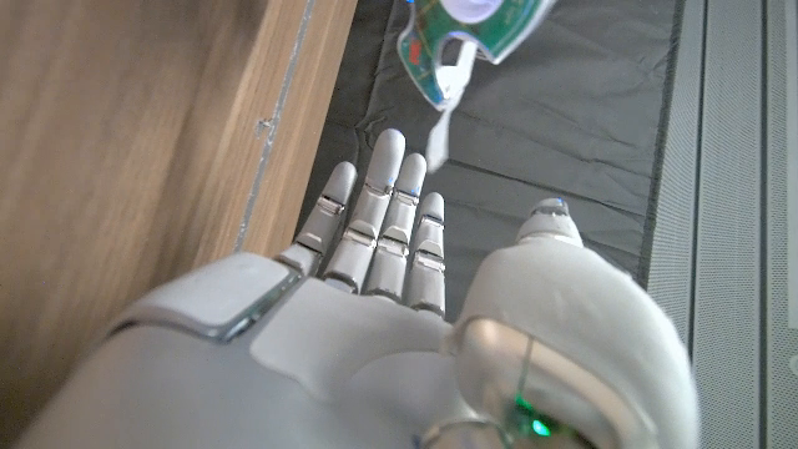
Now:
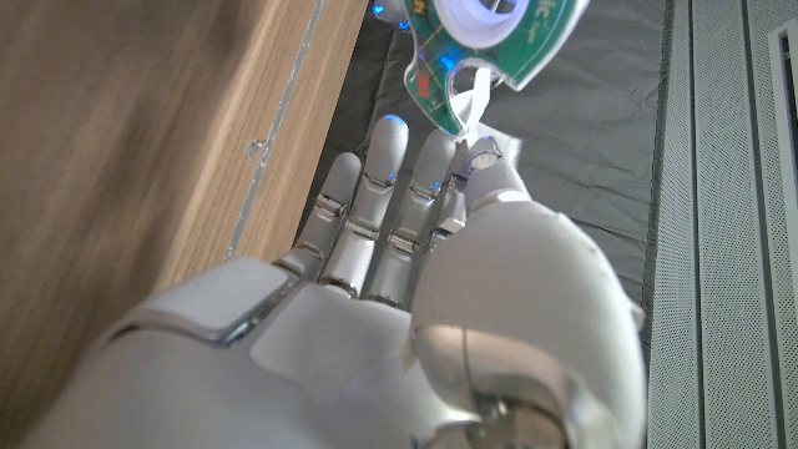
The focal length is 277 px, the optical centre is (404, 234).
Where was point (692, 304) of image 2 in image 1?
[687, 282]
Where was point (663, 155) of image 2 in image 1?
[668, 128]
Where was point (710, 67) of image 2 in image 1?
[722, 34]
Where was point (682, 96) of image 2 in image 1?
[692, 65]
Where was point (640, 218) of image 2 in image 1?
[640, 192]
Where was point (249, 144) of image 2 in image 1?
[257, 122]
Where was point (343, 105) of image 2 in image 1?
[343, 79]
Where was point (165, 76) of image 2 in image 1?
[183, 60]
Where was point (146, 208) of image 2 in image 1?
[171, 188]
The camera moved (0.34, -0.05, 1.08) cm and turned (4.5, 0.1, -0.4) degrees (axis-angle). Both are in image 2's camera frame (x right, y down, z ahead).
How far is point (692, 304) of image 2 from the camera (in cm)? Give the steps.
Same point in image 1: (687, 282)
Lens distortion: small
Without the rotation = (687, 282) rotated by (-4.5, -0.1, 0.4) degrees = (690, 307)
Disparity in y = 307 − 304 = 3 px, too small to triangulate
Depth ≈ 96.6 cm
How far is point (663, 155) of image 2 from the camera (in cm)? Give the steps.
Same point in image 1: (668, 128)
Lens distortion: small, but non-square pixels can throw off triangulation
Depth ≈ 76.2 cm
